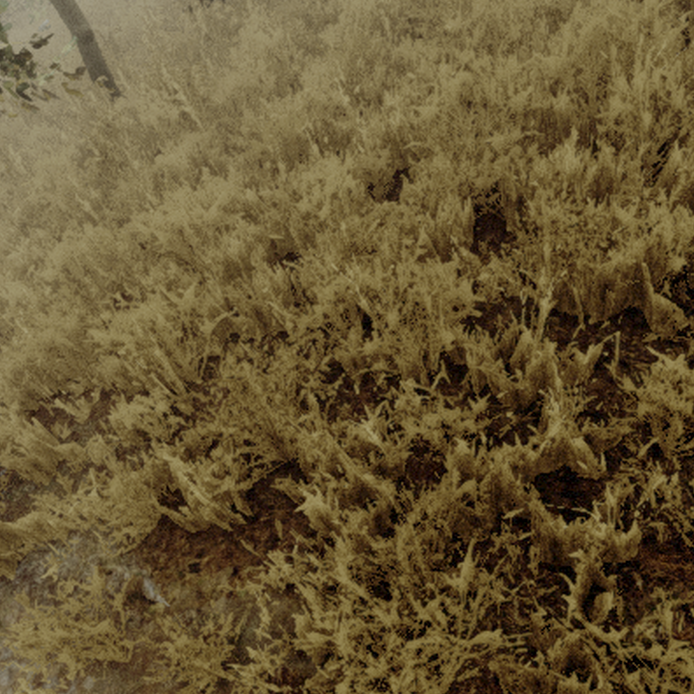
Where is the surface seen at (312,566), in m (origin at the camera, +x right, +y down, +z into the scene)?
(-0.16, 1.03, 2.48)

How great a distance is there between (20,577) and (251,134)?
4.18 metres

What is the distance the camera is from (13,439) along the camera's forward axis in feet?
11.4

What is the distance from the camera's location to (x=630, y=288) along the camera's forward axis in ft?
9.81

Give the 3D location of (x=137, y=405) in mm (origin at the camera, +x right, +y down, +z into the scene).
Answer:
(-1193, 337, 3035)

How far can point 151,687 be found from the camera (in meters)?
2.24

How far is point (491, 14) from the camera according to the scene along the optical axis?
4.69 metres

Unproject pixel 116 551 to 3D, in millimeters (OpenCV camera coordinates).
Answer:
(-1273, 1128, 2825)

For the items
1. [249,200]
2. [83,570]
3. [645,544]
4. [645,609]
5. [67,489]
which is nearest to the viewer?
[645,609]

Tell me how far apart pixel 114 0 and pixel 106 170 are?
318 inches

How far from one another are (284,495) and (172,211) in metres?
2.20

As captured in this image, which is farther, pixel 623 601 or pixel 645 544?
pixel 645 544

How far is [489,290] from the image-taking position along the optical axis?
3.32m

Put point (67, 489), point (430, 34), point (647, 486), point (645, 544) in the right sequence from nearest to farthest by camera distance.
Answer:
point (645, 544)
point (647, 486)
point (67, 489)
point (430, 34)

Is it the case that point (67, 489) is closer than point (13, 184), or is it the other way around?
point (67, 489)

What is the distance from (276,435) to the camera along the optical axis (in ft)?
9.32

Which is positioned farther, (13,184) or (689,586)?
(13,184)

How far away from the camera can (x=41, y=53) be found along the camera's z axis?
1048 cm

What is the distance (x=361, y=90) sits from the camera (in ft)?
17.7

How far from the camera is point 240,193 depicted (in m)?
4.54

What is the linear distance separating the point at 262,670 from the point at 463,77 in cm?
362

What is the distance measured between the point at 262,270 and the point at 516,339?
5.47 ft

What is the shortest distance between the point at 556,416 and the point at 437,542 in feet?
2.30
